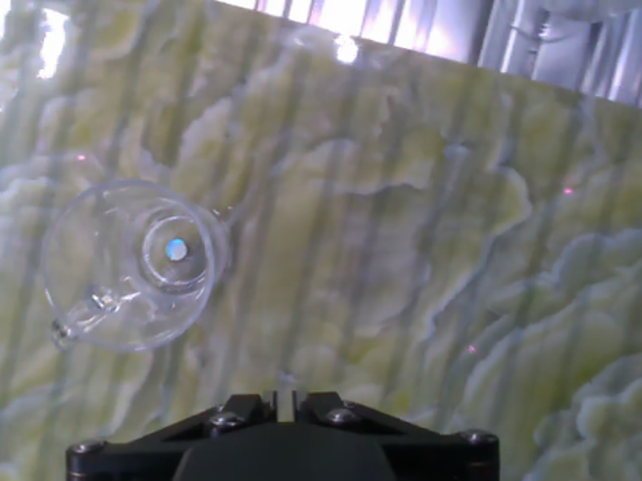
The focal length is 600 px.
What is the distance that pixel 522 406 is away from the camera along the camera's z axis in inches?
17.95

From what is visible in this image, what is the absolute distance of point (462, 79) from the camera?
1.459 ft

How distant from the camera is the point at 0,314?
0.444 metres

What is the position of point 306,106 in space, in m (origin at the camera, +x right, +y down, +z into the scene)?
(-0.010, -0.099, 0.443)

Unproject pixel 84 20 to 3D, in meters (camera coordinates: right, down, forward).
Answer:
(-0.174, -0.162, 0.438)

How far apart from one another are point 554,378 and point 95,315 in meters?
0.343

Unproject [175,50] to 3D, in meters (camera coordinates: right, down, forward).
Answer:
(-0.107, -0.140, 0.440)

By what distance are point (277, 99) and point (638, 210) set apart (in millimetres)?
275

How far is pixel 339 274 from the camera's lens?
448 mm

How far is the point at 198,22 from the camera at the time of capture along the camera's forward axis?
43.9 cm

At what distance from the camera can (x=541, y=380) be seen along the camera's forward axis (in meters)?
0.455

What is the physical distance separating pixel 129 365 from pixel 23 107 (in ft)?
0.678

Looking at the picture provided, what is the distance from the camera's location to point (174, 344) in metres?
0.448

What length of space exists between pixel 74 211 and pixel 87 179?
2.6 cm

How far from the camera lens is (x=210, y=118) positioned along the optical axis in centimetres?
44.2

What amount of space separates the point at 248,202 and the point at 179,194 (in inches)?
2.01

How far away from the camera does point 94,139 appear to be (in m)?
0.440

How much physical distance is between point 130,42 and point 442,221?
264 mm
